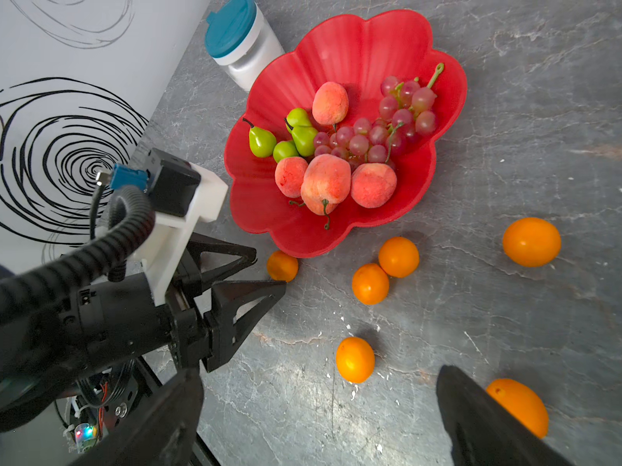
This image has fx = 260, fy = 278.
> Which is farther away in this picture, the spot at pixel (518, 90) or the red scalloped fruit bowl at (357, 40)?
red scalloped fruit bowl at (357, 40)
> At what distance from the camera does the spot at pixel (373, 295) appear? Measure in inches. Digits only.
8.4
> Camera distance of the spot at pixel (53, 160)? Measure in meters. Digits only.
0.521
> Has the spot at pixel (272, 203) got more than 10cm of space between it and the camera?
yes
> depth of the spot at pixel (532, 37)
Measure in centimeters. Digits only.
23.2
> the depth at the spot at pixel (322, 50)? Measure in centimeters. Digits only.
30.6
